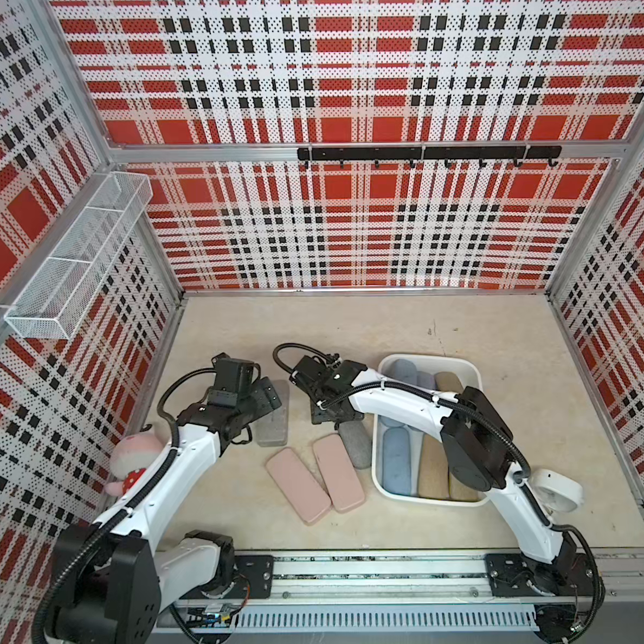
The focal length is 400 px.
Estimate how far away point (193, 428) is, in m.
0.573
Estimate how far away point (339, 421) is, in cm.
83.5
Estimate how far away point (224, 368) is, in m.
0.656
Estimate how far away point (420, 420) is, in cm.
57.9
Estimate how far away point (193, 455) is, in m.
0.529
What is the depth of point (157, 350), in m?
1.162
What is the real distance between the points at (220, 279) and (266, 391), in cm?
59.2
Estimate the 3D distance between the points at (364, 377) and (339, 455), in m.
0.293
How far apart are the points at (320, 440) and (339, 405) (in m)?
0.270
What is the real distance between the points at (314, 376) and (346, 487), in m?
0.269
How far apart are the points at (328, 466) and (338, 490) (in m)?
0.058
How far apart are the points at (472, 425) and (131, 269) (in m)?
0.927
